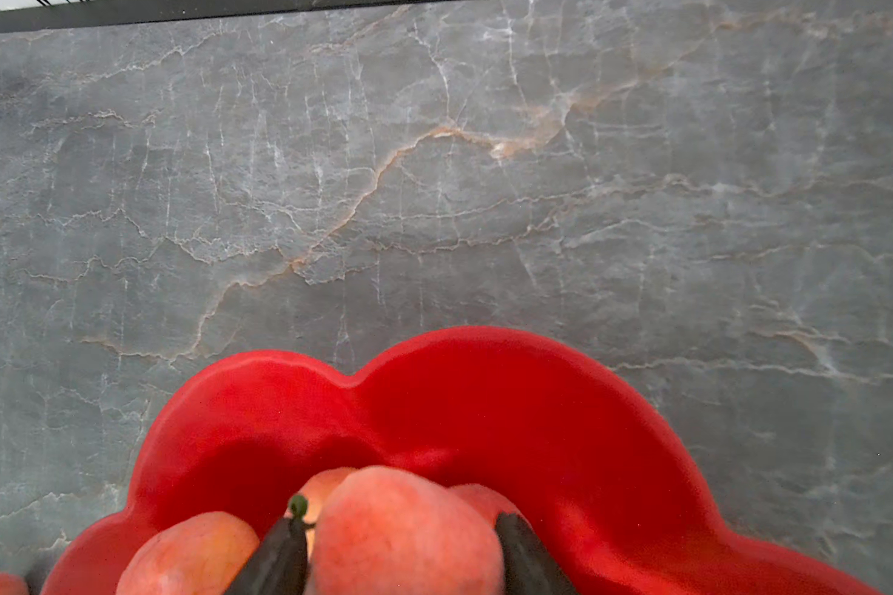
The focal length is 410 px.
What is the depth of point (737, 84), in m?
0.135
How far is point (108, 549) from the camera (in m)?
0.136
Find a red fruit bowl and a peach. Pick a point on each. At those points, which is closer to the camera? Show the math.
Red fruit bowl: at (492, 407), depth ≈ 10.9 cm
Peach: at (403, 592), depth ≈ 7.0 cm
Depths: 7.0 < 10.9
Closer: peach
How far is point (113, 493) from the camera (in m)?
0.201
